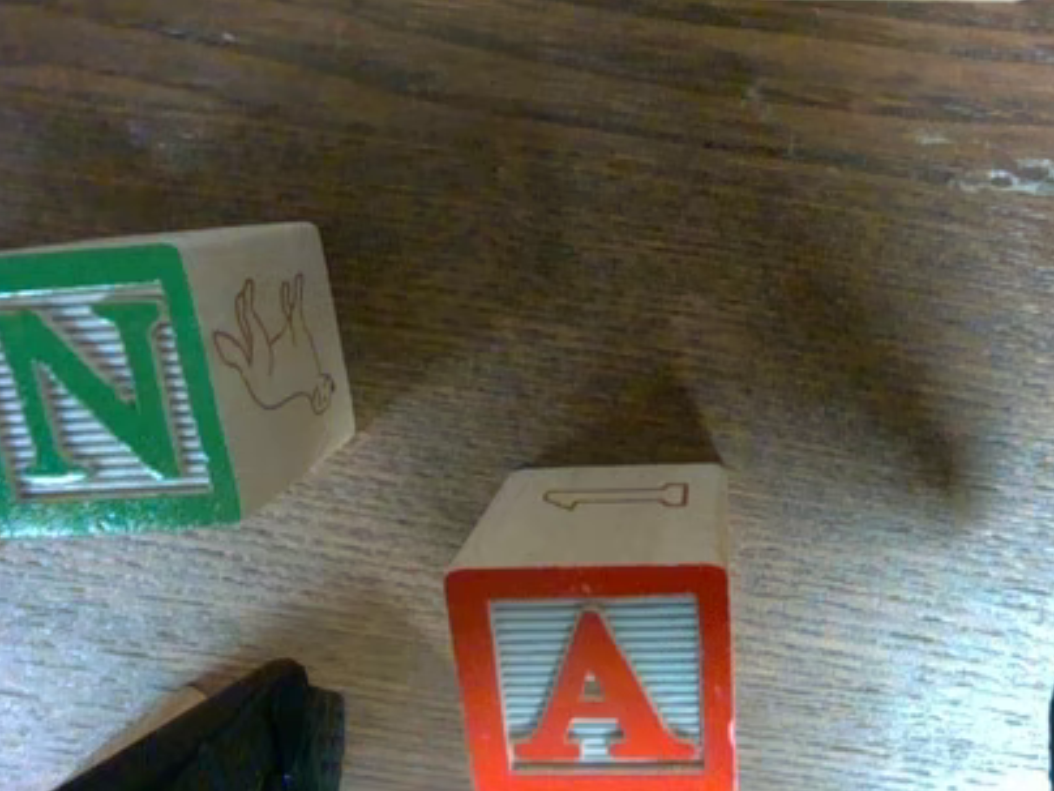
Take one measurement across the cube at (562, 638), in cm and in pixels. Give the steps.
Actual size ~ 3.0 cm
Endpoints: (453, 642), (730, 632)
Size in pixels = sqrt((730 - 453)**2 + (642 - 632)**2) = 277 px
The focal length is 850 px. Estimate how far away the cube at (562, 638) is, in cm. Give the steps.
Depth = focal length * actual size / size in pixels = 850 * 3.0 / 277 = 9.2 cm
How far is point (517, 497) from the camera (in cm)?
10.8
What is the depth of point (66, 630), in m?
0.130
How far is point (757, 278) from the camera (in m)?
0.108
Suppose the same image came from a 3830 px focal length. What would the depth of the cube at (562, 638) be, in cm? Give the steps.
Depth = focal length * actual size / size in pixels = 3830 * 3.0 / 277 = 41.5 cm
